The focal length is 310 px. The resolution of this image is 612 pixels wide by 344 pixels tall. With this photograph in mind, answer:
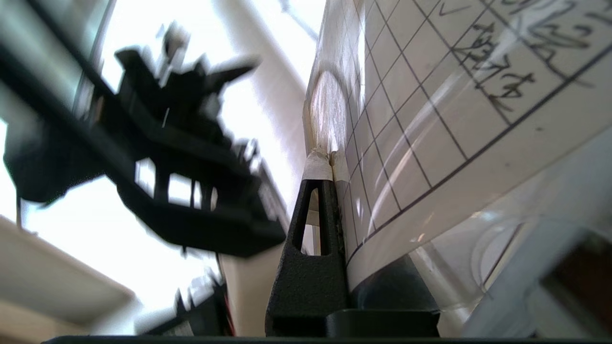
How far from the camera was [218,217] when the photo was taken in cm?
22.5

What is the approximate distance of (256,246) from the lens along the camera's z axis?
25.1 centimetres

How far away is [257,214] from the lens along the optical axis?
25.8 centimetres
